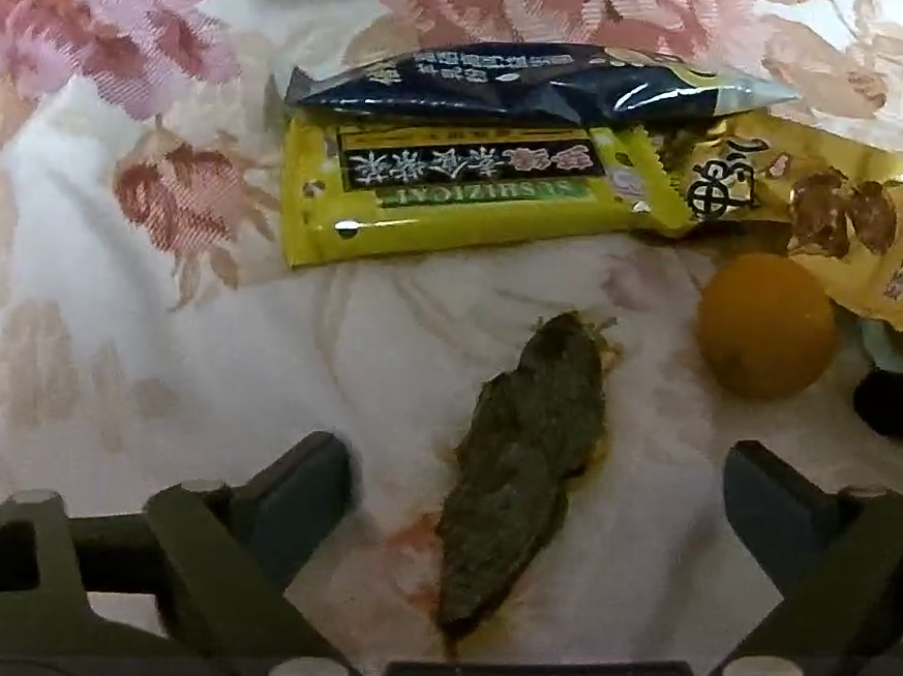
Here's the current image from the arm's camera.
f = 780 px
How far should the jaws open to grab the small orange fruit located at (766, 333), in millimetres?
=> 35 millimetres
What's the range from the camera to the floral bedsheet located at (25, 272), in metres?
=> 0.164 metres
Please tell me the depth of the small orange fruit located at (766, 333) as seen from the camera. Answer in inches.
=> 7.1 inches
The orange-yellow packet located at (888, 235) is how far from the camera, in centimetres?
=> 20.2 centimetres
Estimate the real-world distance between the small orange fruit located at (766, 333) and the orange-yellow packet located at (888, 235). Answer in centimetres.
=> 5.5 centimetres
